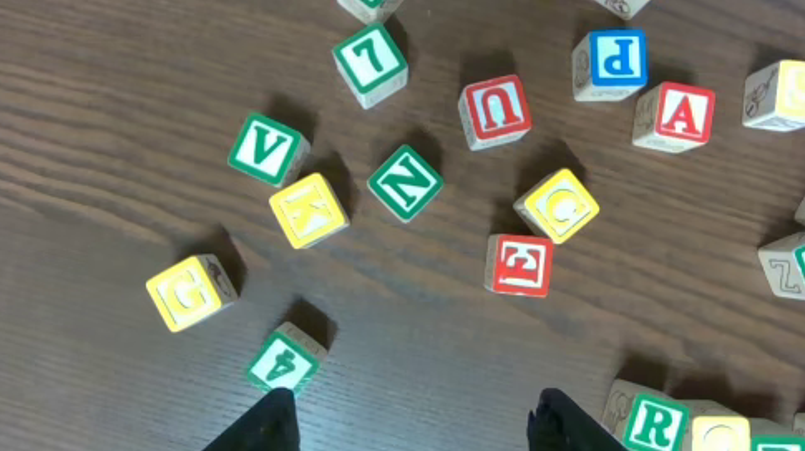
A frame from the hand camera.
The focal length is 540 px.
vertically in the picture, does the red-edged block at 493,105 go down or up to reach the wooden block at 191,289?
down
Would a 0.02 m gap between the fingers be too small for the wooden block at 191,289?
yes
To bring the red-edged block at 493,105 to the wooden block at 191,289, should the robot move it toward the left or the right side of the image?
left
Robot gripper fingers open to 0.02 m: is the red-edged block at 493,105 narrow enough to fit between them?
no
